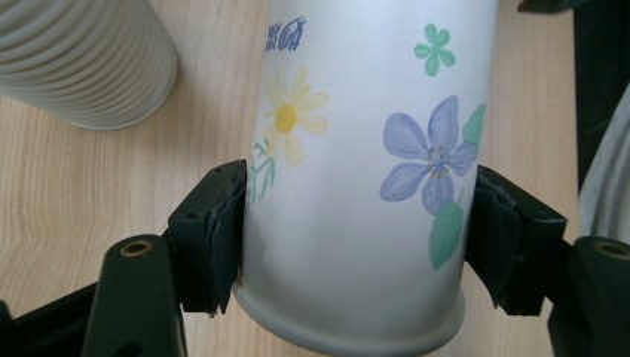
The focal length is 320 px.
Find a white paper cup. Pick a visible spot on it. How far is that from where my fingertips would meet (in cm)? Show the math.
Where the fingertips would meet: pixel (343, 184), depth: about 11.2 cm
White paper cup: pixel (370, 107), depth: about 5.5 cm
Ahead = object depth - fingertip depth = 5.5 - 11.2 = -5.7 cm
Right of the fingertips: about 0.0 cm
Down from the fingertips: about -1.4 cm
Straight-line distance = sqrt(ahead^2 + right^2 + down^2) = sqrt((-5.7)^2 + 0.0^2 + (-1.4)^2) = 5.9 cm
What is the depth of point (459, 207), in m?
0.06
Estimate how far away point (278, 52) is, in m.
0.06
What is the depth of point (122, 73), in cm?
13.5
